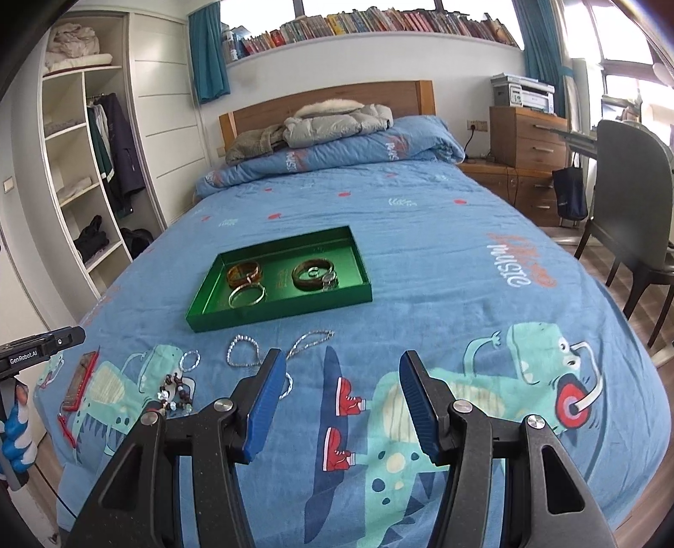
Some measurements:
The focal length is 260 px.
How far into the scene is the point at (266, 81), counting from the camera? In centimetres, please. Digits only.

149.6

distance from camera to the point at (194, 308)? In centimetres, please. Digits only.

39.7

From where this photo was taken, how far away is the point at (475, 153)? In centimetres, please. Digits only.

165.5

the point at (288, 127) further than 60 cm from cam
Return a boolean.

True

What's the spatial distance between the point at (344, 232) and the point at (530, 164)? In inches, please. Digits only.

62.5

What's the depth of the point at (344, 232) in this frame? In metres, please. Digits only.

0.552

